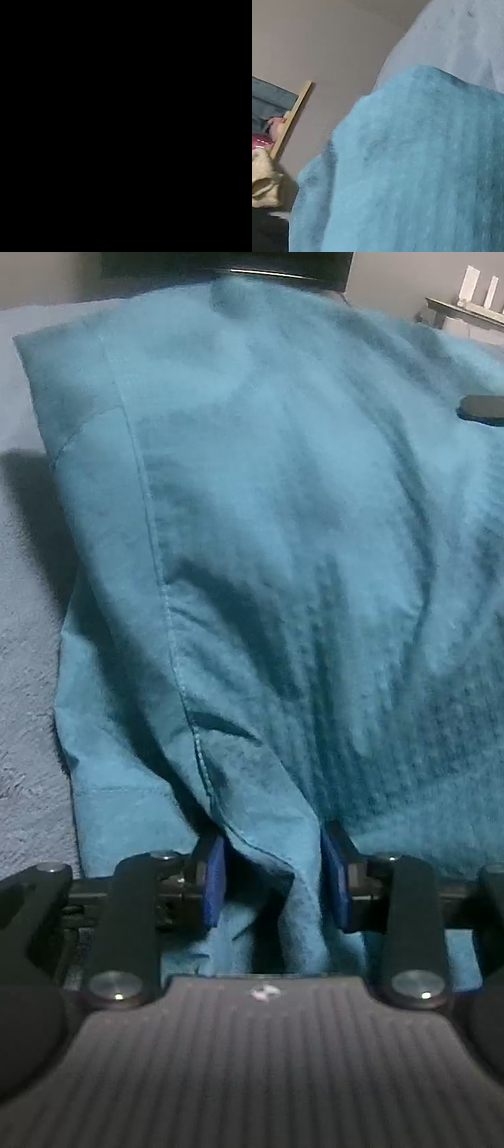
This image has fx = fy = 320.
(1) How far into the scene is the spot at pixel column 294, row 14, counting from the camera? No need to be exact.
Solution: 2.5 metres or so.
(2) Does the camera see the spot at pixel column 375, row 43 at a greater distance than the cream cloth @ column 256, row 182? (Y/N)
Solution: Y
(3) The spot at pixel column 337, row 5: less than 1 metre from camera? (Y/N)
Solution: N
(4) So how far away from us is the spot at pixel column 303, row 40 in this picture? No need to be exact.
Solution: Roughly 2.4 metres from the viewpoint.
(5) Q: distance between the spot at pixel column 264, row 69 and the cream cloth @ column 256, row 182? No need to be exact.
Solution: The distance is about 0.9 metres.
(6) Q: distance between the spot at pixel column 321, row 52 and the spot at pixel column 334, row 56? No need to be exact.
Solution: Around 0.1 metres.
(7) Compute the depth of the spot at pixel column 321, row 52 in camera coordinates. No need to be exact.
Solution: Roughly 2.4 metres from the viewpoint.
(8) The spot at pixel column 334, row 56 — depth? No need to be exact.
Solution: About 2.4 metres from the camera.
